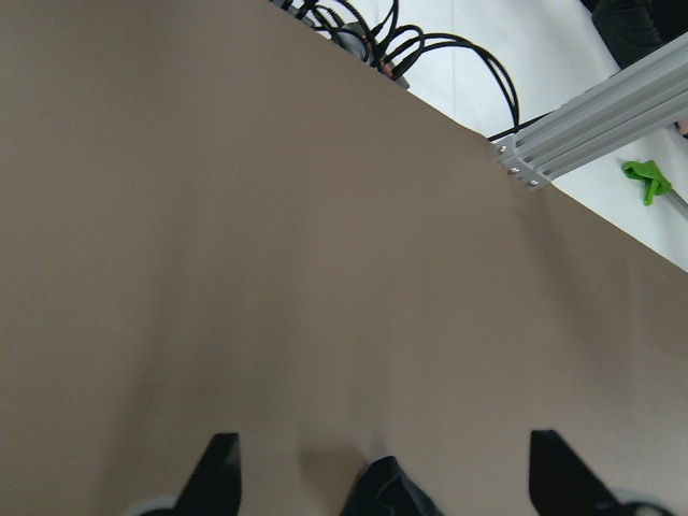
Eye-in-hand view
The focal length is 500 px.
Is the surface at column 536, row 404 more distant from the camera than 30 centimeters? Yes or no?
yes
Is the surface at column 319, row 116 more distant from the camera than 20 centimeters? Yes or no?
yes
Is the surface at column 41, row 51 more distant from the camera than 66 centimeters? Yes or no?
no
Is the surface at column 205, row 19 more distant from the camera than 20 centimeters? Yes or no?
yes
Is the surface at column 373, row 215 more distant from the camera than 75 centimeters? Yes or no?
no
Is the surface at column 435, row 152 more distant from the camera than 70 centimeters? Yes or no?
no
